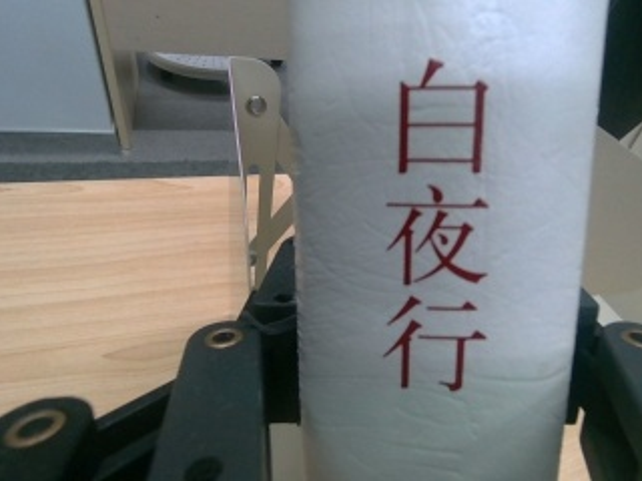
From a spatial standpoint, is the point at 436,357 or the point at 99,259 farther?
the point at 99,259

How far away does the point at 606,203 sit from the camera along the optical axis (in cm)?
22.5

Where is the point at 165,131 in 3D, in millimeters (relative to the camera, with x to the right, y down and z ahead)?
(-526, -374, 1535)

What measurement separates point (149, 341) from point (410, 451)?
23.9cm

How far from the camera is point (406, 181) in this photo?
6.0cm

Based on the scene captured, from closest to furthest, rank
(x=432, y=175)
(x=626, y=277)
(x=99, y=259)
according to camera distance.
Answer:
1. (x=432, y=175)
2. (x=626, y=277)
3. (x=99, y=259)

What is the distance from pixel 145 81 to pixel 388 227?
6.419 ft

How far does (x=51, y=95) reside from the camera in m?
1.29

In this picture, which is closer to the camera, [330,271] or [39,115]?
[330,271]

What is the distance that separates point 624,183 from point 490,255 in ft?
0.69

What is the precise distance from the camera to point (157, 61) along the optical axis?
1.71 meters

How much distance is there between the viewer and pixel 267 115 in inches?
8.38

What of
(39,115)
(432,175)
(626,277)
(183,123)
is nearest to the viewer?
(432,175)

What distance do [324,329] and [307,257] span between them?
12 millimetres

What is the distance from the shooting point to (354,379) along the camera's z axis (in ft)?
0.23

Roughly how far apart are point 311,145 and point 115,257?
0.30m

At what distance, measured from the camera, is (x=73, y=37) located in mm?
1203

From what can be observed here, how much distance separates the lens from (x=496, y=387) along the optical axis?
0.07 m

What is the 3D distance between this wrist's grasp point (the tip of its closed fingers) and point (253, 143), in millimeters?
132

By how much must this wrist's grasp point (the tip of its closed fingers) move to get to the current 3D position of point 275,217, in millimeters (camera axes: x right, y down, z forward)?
(-45, -21, 145)

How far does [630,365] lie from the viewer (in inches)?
2.43

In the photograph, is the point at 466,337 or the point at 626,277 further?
the point at 626,277

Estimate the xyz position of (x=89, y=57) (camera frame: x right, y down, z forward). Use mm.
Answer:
(-633, -506, 1251)

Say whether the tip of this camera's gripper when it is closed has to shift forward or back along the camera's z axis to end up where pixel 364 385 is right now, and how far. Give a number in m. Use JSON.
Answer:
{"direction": "back", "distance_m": 0.042}

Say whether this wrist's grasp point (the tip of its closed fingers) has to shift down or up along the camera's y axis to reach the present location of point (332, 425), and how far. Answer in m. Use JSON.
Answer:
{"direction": "down", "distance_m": 0.025}

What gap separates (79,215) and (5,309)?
0.305 ft

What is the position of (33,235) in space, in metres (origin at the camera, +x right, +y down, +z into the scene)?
(-0.206, -0.004, 0.330)
